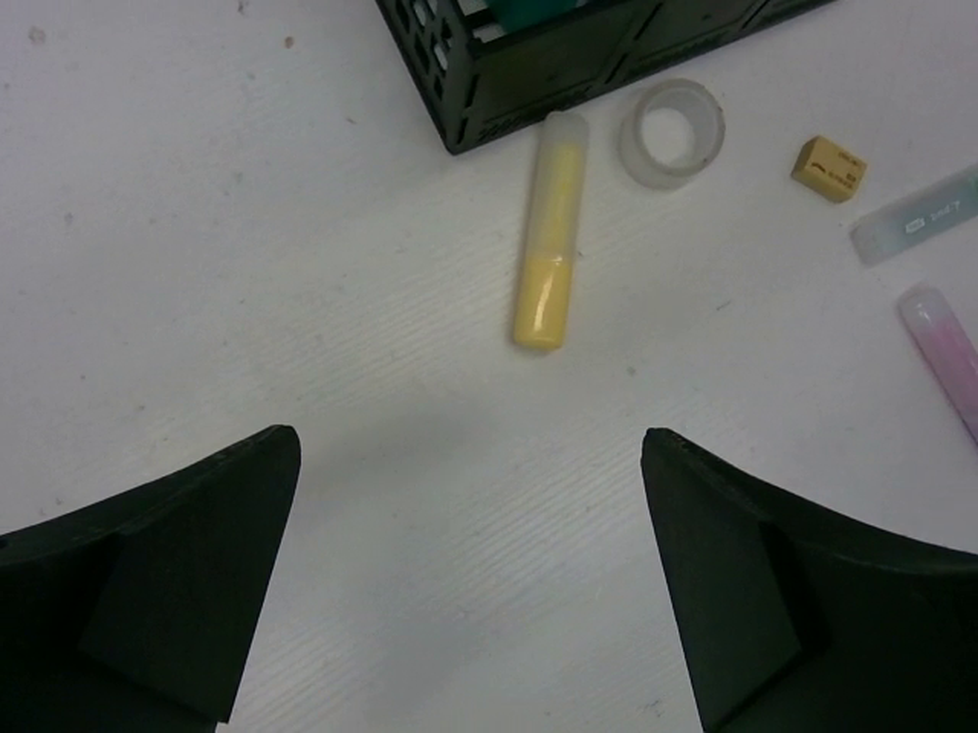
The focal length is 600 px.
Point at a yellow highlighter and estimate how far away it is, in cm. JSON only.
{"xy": [558, 184], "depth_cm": 28.6}
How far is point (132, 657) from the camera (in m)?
0.082
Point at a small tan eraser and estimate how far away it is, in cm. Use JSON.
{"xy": [827, 167], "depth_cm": 31.3}
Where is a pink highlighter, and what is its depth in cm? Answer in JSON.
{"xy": [932, 321], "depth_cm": 32.1}
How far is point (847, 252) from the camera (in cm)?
32.5
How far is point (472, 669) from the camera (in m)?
0.282
